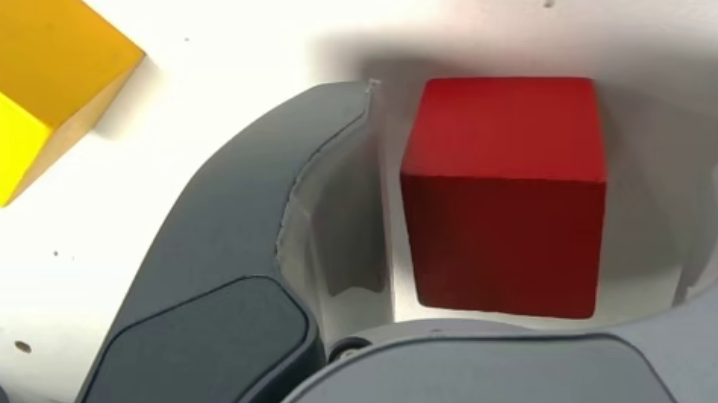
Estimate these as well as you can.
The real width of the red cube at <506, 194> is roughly 3.9 cm.
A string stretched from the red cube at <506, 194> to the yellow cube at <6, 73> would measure 11.4 cm.
